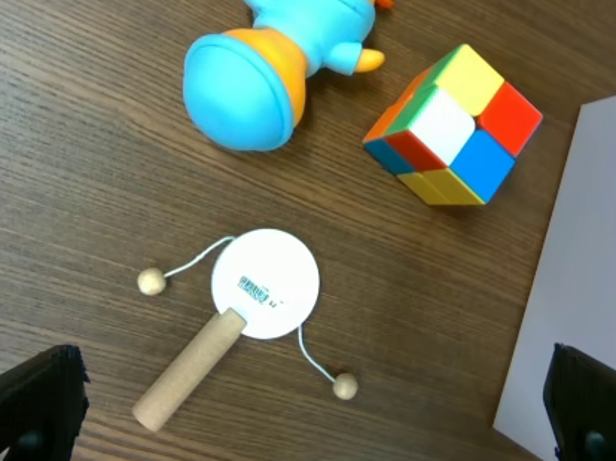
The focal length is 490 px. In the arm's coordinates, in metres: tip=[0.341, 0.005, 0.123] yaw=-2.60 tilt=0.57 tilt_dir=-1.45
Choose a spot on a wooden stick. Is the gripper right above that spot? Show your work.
Wooden stick: at (219, 333)
Where the gripper would land: (243, 290)
Error right in the picture: about -0.011 m
Error up in the picture: about -0.018 m
Picture right, in the arm's axes = (cos(yaw), sin(yaw)) = (cos(-2.60), sin(-2.60)) = (-0.857, -0.516)
Picture up, in the arm's axes = (-sin(yaw), cos(yaw)) = (0.516, -0.857)
Move = error right * picture right + error up * picture up = -0.011 * (-0.857, -0.516) + (-0.018) * (0.516, -0.857) = (0.000, 0.021) m
Target = tip + move = (0.341, 0.005) + (0.000, 0.021) = (0.341, 0.026) m
Distance to move = sqrt(0.000^2 + 0.021^2) = 0.021 m
Lined up (within 0.02 m)? 0.021 >= 0.02, so no
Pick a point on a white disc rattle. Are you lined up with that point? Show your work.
White disc rattle: at (265, 277)
Where the gripper would land: (243, 290)
Error right in the picture: about 0.009 m
Error up in the picture: about 0.006 m
Picture right, in the arm's axes = (cos(yaw), sin(yaw)) = (cos(-2.60), sin(-2.60)) = (-0.857, -0.516)
Picture up, in the arm's axes = (-sin(yaw), cos(yaw)) = (0.516, -0.857)
Move = error right * picture right + error up * picture up = 0.009 * (-0.857, -0.516) + 0.006 * (0.516, -0.857) = (-0.005, -0.010) m
Target = tip + move = (0.341, 0.005) + (-0.005, -0.010) = (0.336, -0.005) m
Distance to move = sqrt((-0.005)^2 + (-0.010)^2) = 0.011 m
Lined up (within 0.02 m)? 0.011 < 0.02, so yes
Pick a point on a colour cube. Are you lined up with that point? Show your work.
Colour cube: at (447, 139)
Where the gripper would land: (243, 290)
Error right in the picture: about 0.078 m
Error up in the picture: about 0.066 m
Picture right, in the arm's axes = (cos(yaw), sin(yaw)) = (cos(-2.60), sin(-2.60)) = (-0.857, -0.516)
Picture up, in the arm's axes = (-sin(yaw), cos(yaw)) = (0.516, -0.857)
Move = error right * picture right + error up * picture up = 0.078 * (-0.857, -0.516) + 0.066 * (0.516, -0.857) = (-0.033, -0.097) m
Target = tip + move = (0.341, 0.005) + (-0.033, -0.097) = (0.308, -0.092) m
Distance to move = sqrt((-0.033)^2 + (-0.097)^2) = 0.102 m
Lined up (within 0.02 m)? 0.102 >= 0.02, so no
